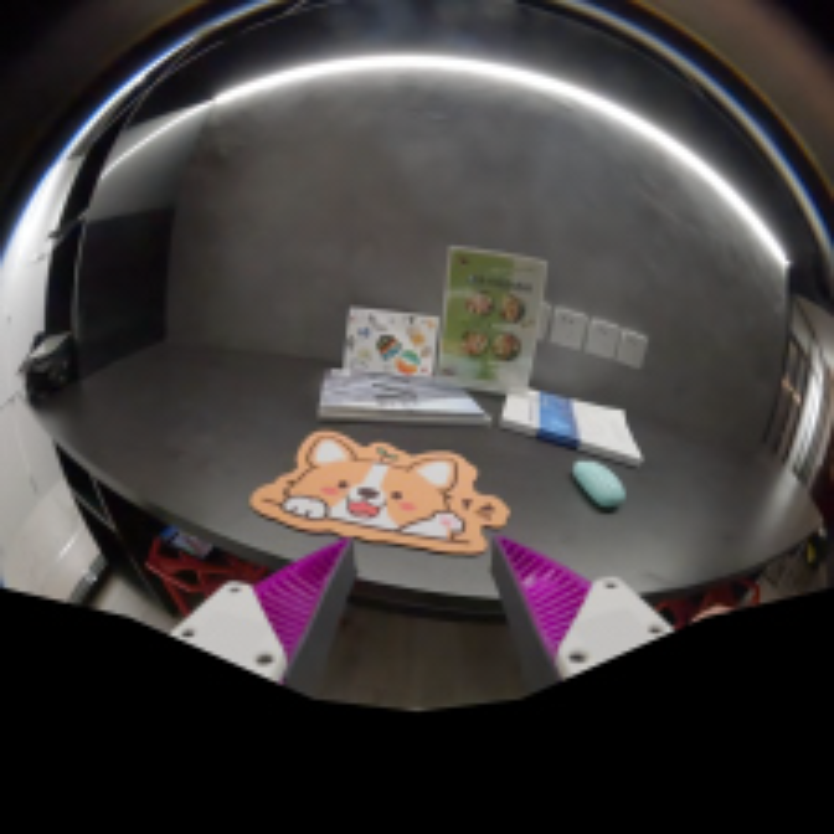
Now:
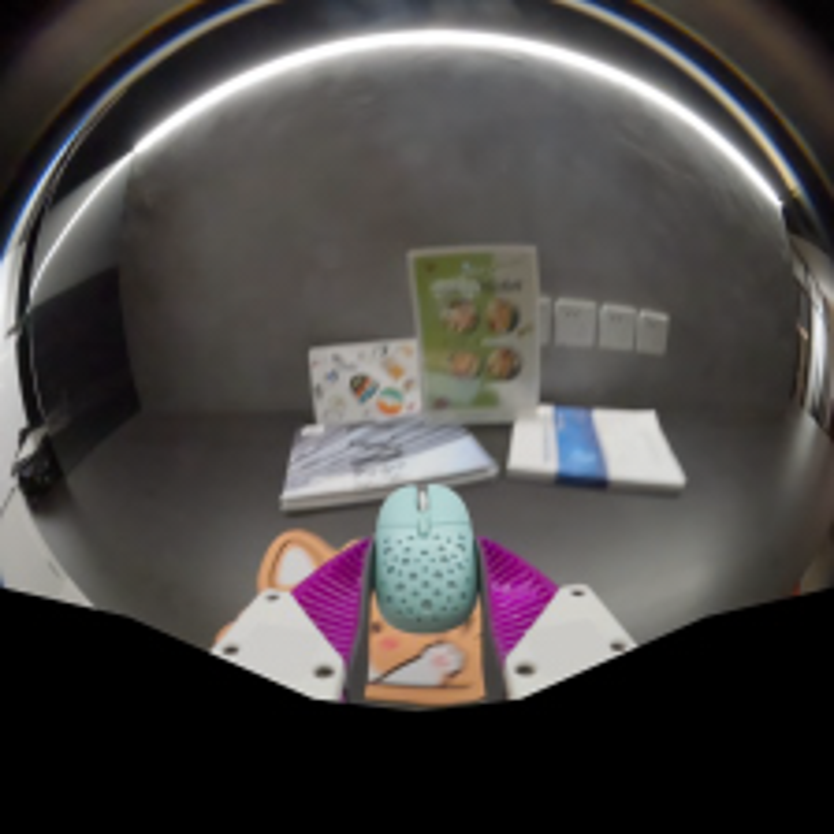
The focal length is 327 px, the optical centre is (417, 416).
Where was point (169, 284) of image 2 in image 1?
[228, 228]
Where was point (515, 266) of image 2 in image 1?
[529, 273]
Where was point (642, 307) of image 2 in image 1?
[626, 326]
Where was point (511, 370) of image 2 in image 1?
[511, 352]
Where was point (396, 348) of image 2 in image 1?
[421, 320]
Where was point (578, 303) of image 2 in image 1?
[573, 313]
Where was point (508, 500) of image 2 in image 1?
[498, 440]
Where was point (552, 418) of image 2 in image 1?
[538, 398]
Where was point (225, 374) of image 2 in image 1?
[263, 316]
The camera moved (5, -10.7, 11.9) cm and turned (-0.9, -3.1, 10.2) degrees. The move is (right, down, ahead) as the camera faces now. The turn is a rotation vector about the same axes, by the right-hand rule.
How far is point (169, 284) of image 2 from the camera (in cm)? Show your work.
In image 1: (228, 228)
Lens distortion: too large to triangulate
Estimated depth ~ 59.9 cm
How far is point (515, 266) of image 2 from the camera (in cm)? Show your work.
In image 1: (529, 273)
Lens distortion: too large to triangulate
Estimated depth ~ 47.6 cm
